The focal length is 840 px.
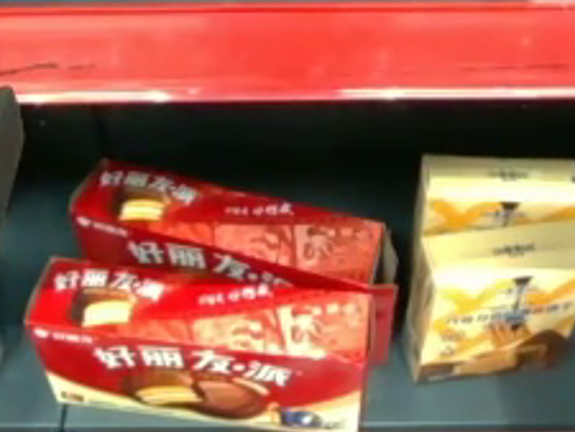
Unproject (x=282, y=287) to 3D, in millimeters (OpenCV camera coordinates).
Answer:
(-3, 52, 629)

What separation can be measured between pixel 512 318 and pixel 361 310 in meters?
0.139

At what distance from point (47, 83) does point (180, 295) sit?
0.967ft

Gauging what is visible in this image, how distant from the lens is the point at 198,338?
2.015 ft

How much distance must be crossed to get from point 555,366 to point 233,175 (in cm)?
33.2

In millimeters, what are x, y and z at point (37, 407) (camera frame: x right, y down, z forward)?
(-200, 152, 681)

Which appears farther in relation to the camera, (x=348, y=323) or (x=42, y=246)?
(x=42, y=246)

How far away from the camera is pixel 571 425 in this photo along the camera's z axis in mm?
696

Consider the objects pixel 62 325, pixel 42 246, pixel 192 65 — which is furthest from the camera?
pixel 42 246

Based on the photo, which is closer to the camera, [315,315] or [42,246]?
[315,315]

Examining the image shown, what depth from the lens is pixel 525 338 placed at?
70.1 centimetres

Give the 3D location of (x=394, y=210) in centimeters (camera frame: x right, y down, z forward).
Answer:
(9.7, -0.5, 75.6)

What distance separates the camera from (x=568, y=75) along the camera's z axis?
1.235 feet

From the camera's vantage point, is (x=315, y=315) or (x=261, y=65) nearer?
(x=261, y=65)

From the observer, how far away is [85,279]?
2.061 ft

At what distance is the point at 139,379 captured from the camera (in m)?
0.646

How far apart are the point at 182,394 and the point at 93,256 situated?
5.12 inches

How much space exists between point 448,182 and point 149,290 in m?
0.247

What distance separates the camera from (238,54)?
35.9 centimetres

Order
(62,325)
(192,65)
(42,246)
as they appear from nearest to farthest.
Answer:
(192,65) → (62,325) → (42,246)

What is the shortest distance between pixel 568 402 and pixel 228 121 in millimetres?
394

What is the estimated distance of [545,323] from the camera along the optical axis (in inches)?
27.14

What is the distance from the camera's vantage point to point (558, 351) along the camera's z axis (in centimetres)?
71.9
